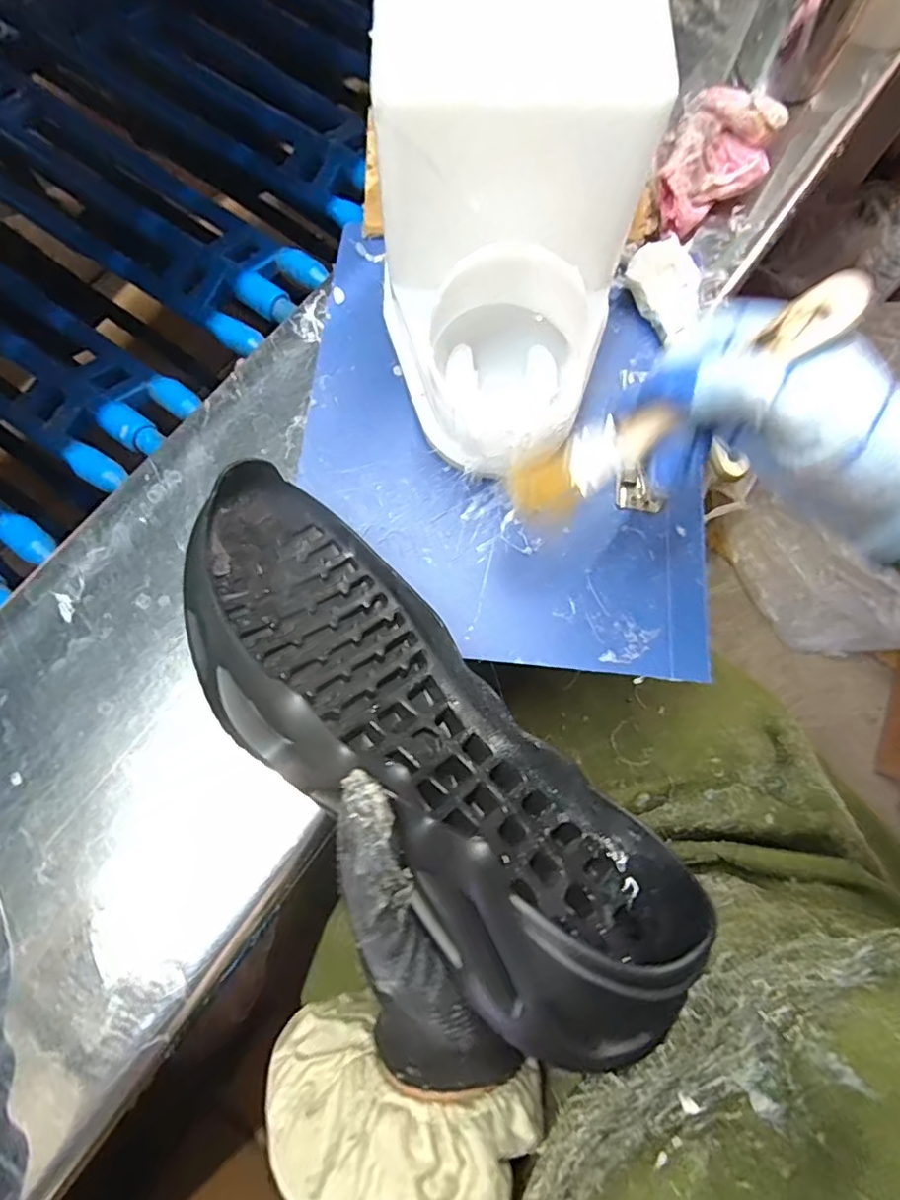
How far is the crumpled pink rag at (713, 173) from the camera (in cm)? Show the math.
Edges: (746, 90), (681, 240)
Real size ≈ 11.6 cm
Size in pixels = √((746 - 681)² + (240 - 90)²) = 163 px
Focal length ≈ 600 px
Depth = focal length · real size / size in pixels = 600 · 11.6 / 163 = 42.7 cm
